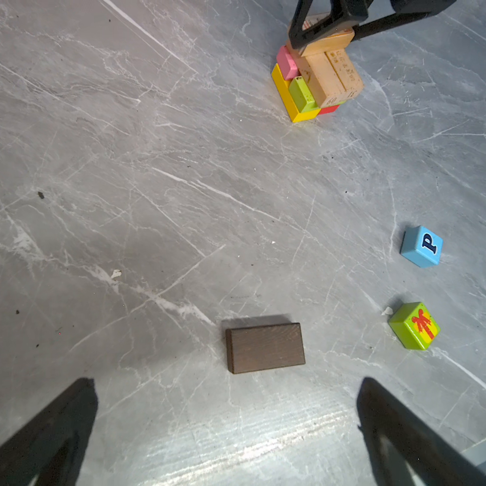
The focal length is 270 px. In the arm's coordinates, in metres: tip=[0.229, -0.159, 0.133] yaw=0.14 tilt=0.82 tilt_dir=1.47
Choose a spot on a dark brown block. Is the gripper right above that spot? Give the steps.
Dark brown block: pixel (265, 347)
Where the gripper would land: (184, 362)
Gap right in the picture ≈ 0.060 m
Gap up in the picture ≈ 0.010 m
Picture right, in the arm's axes = (cos(yaw), sin(yaw)) = (cos(0.14), sin(0.14)) = (0.990, 0.140)
Picture up, in the arm's axes = (-sin(yaw), cos(yaw)) = (-0.140, 0.990)
Move = gap right * picture right + gap up * picture up = 0.060 * (0.990, 0.140) + 0.010 * (-0.140, 0.990) = (0.058, 0.018) m
Target = tip + move = (0.229, -0.159) + (0.058, 0.018) = (0.287, -0.141) m
Distance to move = sqrt(0.058^2 + 0.018^2) = 0.061 m
Lined up (within 0.02 m)? 0.061 >= 0.02, so no
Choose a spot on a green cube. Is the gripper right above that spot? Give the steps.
Green cube: pixel (414, 326)
Where the gripper would land: (184, 362)
Gap right in the picture ≈ 0.198 m
Gap up in the picture ≈ 0.025 m
Picture right, in the arm's axes = (cos(yaw), sin(yaw)) = (cos(0.14), sin(0.14)) = (0.990, 0.140)
Picture up, in the arm's axes = (-sin(yaw), cos(yaw)) = (-0.140, 0.990)
Move = gap right * picture right + gap up * picture up = 0.198 * (0.990, 0.140) + 0.025 * (-0.140, 0.990) = (0.193, 0.052) m
Target = tip + move = (0.229, -0.159) + (0.193, 0.052) = (0.422, -0.107) m
Distance to move = sqrt(0.193^2 + 0.052^2) = 0.200 m
Lined up (within 0.02 m)? 0.200 >= 0.02, so no
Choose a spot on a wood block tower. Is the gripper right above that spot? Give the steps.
Wood block tower: pixel (318, 79)
Where the gripper would land: (184, 362)
Gap right in the picture ≈ 0.109 m
Gap up in the picture ≈ 0.232 m
Picture right, in the arm's axes = (cos(yaw), sin(yaw)) = (cos(0.14), sin(0.14)) = (0.990, 0.140)
Picture up, in the arm's axes = (-sin(yaw), cos(yaw)) = (-0.140, 0.990)
Move = gap right * picture right + gap up * picture up = 0.109 * (0.990, 0.140) + 0.232 * (-0.140, 0.990) = (0.075, 0.245) m
Target = tip + move = (0.229, -0.159) + (0.075, 0.245) = (0.304, 0.086) m
Distance to move = sqrt(0.075^2 + 0.245^2) = 0.256 m
Lined up (within 0.02 m)? 0.256 >= 0.02, so no
